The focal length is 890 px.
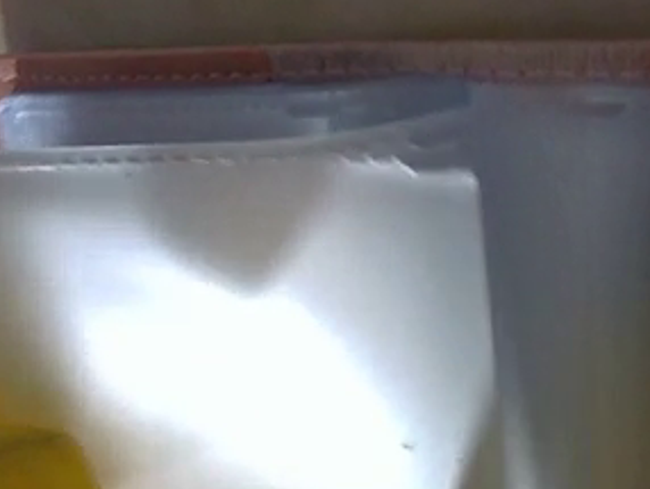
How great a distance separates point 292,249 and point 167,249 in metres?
0.016

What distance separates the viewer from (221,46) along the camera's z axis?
10.6cm

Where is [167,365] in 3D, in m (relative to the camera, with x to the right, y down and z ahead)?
(-0.017, 0.014, 0.103)

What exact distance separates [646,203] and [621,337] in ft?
0.040

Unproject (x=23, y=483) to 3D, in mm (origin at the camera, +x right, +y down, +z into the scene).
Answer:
(-25, 20, 77)

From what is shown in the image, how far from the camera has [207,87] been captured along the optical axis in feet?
0.347

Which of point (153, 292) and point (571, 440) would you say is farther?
point (153, 292)

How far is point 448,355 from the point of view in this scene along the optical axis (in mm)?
83

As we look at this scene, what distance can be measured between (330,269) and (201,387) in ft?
0.086

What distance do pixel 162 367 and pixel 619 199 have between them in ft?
0.188

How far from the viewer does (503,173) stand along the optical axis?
7.4cm

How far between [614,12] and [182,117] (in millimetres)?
50

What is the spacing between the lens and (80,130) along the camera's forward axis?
0.110 m

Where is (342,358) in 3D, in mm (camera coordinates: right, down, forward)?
(2, 11, 90)

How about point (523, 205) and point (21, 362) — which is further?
point (21, 362)

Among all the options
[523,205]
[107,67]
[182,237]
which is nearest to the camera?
[523,205]

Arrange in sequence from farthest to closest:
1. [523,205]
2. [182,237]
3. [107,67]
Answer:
[107,67]
[182,237]
[523,205]

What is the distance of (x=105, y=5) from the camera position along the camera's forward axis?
0.383 ft

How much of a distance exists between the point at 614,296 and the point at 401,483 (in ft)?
0.110

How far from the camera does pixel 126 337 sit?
0.104m

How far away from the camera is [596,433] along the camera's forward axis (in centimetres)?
7.7

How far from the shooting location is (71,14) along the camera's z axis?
0.399 ft
